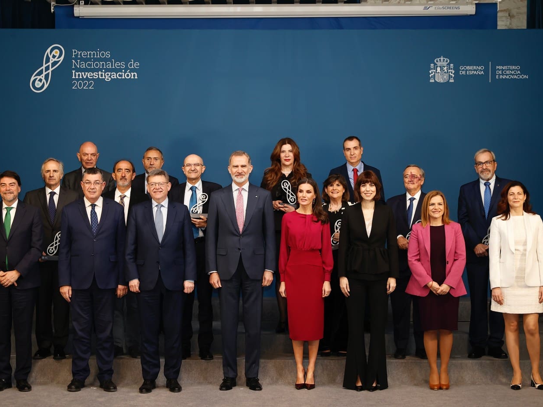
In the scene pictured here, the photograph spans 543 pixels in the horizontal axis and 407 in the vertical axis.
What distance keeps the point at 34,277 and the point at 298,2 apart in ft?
17.0

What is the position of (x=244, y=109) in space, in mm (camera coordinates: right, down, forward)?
(-296, -1030, 6604)

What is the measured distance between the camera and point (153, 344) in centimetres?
446

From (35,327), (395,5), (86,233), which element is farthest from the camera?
(395,5)

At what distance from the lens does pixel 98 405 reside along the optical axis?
4.14 metres

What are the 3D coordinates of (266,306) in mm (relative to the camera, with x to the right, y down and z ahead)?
(-50, 990, 5812)

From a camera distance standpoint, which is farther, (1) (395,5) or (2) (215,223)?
(1) (395,5)

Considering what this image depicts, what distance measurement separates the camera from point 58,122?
6523 mm

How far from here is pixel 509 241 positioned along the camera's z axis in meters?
4.53

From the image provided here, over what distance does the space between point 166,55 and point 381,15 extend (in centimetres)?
254

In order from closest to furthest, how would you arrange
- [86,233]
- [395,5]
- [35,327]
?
[86,233] → [35,327] → [395,5]

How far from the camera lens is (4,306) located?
4.49 meters

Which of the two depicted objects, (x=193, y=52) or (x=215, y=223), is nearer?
(x=215, y=223)

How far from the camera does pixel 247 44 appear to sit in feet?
21.6

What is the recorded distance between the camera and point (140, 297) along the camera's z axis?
4.45 meters

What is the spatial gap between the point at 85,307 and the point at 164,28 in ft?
12.9

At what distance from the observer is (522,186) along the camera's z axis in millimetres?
4542

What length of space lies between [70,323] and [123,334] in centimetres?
85

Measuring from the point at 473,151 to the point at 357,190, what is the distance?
2.55 metres

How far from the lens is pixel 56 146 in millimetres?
6523

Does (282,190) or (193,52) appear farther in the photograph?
(193,52)

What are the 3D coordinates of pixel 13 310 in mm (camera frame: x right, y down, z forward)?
(-1929, 801, 4505)

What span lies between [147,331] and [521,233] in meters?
2.88
